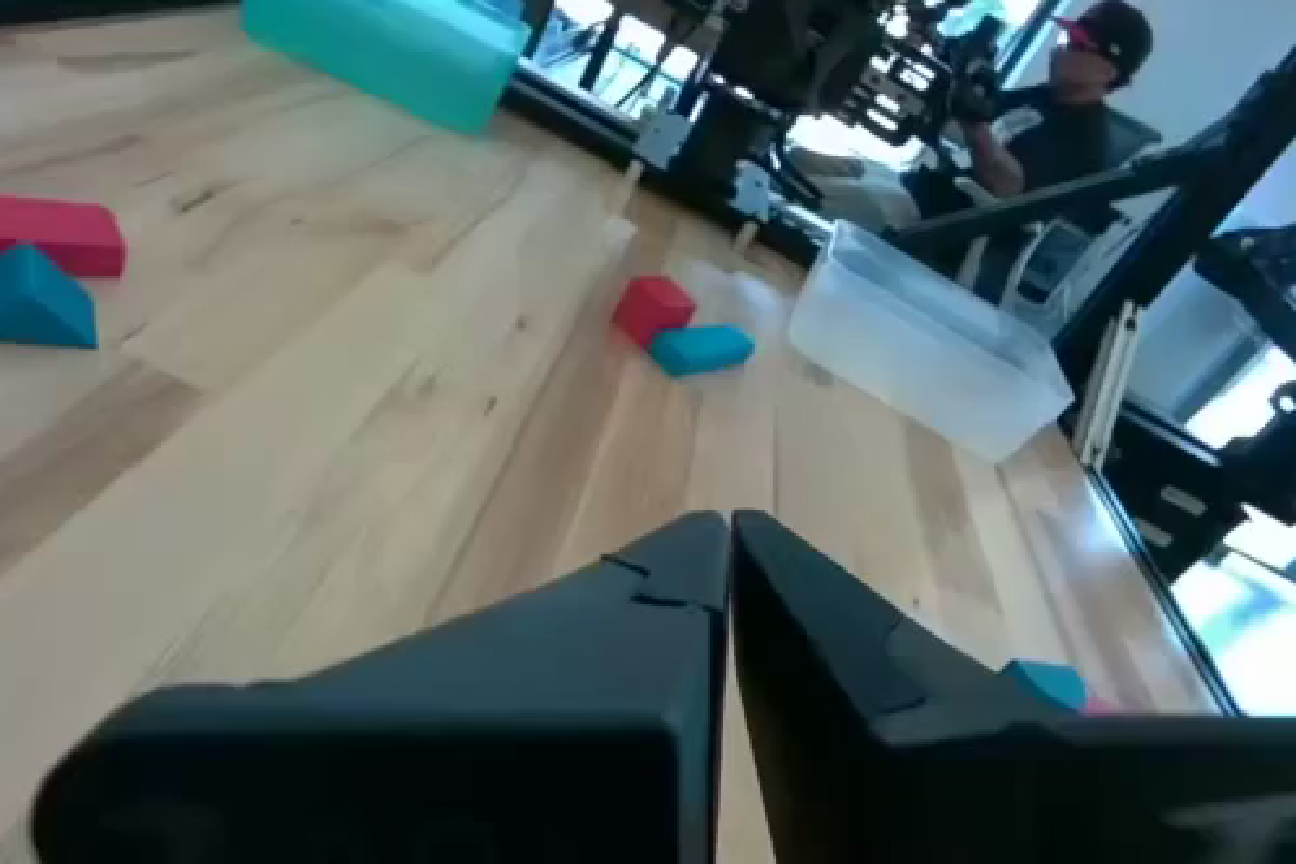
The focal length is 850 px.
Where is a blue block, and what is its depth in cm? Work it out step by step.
Location: (19, 303)
Edge pixels: (19, 343), (26, 246)
Size in pixels = sqrt((26 - 19)^2 + (343 - 246)^2) = 97 px
True size ≈ 3.3 cm
Depth = focal length * true size / size in pixels = 850 * 3.3 / 97 = 28.9 cm
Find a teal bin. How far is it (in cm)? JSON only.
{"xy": [365, 6], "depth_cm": 53.4}
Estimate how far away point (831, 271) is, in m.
0.540
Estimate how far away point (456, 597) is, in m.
0.274
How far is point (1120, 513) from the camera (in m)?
0.614
